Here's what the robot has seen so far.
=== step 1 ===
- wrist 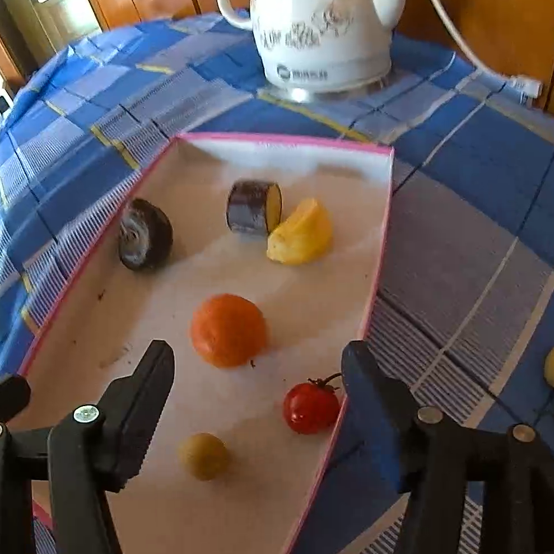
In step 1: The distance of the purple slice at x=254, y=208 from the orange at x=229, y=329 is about 82mm.
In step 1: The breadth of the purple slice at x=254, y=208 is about 36mm.
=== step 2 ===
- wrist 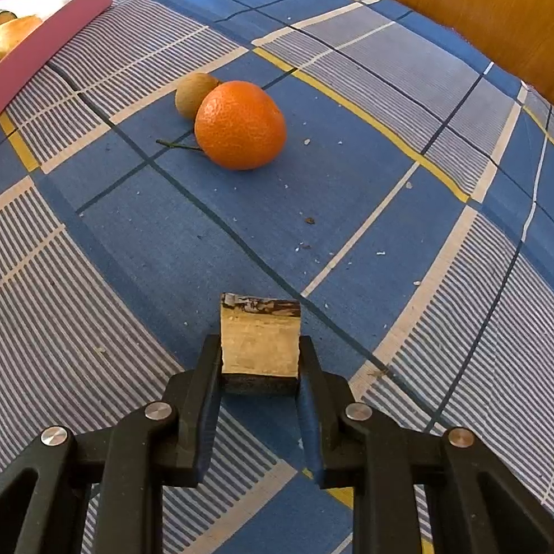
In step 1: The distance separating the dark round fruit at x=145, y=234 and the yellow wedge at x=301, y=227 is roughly 101mm.
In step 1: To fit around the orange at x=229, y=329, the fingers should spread 39mm.
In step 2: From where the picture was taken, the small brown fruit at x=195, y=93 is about 152mm away.
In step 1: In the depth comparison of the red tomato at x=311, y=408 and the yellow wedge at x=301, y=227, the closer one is the red tomato.
